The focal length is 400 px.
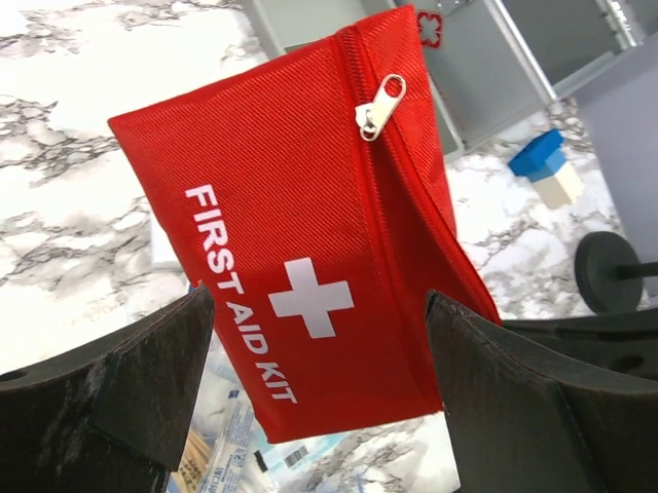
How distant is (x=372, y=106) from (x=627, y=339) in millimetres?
113

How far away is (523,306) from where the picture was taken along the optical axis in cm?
44.2

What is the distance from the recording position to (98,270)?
11.43 inches

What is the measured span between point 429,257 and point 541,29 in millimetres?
434

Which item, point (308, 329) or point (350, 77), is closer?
point (350, 77)

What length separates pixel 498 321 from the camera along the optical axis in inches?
6.37

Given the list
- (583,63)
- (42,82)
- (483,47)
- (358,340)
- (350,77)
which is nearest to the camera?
(350,77)

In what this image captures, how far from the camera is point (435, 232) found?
152 mm

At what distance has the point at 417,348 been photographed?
170mm

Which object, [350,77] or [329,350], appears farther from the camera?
[329,350]

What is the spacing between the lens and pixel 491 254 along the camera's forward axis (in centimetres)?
43.7

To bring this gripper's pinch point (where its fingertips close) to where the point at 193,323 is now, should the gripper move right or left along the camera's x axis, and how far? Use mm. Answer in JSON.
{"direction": "left", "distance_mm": 39}

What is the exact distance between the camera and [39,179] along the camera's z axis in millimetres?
286

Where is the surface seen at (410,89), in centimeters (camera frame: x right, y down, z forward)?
(2.9, -5.9, 14.8)

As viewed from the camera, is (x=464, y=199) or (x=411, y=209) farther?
(x=464, y=199)

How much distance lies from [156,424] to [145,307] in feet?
0.70

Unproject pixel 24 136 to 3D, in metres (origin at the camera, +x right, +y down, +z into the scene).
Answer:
(-0.222, -0.083, 0.287)

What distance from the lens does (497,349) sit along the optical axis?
8.9 cm

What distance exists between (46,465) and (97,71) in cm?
33.3

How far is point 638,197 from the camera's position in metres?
0.55

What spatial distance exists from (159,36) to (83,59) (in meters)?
0.06

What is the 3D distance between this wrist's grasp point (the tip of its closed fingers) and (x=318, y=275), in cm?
1.8

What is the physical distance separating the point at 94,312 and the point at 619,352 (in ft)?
1.00

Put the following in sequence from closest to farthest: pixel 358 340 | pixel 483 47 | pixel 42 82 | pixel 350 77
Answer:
1. pixel 350 77
2. pixel 358 340
3. pixel 42 82
4. pixel 483 47

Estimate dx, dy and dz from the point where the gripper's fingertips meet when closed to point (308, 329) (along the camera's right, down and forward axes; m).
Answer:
(-0.004, 0.015, 0.028)

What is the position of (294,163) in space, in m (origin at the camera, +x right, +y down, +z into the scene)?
(-0.014, -0.034, 0.155)

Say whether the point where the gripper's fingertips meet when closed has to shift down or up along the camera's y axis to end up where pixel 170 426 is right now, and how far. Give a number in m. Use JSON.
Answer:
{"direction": "down", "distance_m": 0.031}
